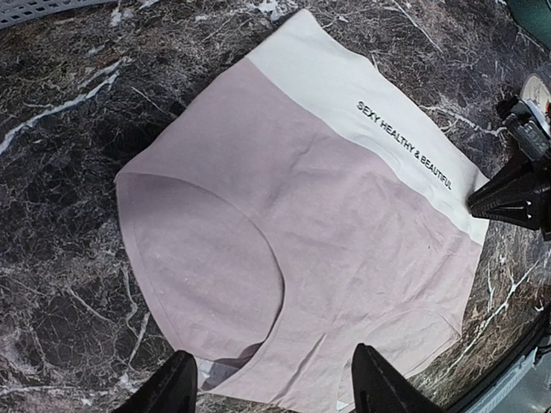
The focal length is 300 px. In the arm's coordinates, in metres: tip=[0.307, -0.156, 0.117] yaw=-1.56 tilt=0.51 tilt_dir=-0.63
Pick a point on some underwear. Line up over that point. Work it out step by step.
Underwear: at (301, 224)
Where the gripper would land: (224, 287)
Error right in the image ≈ 0.055 m
Error up in the image ≈ 0.040 m
Image right, in the arm's axes = (cos(yaw), sin(yaw)) = (cos(-1.56), sin(-1.56)) = (0.011, -1.000)
Image up, in the arm's axes = (-sin(yaw), cos(yaw)) = (1.000, 0.011)
Move = error right × image right + error up × image up = 0.055 × (0.011, -1.000) + 0.040 × (1.000, 0.011) = (0.041, -0.055) m
Target = tip + move = (0.307, -0.156) + (0.041, -0.055) = (0.348, -0.211) m
Length of the move = √(0.041² + (-0.055)²) = 0.069 m
Already lined up (within 0.02 m)? 0.069 ≥ 0.02, so no
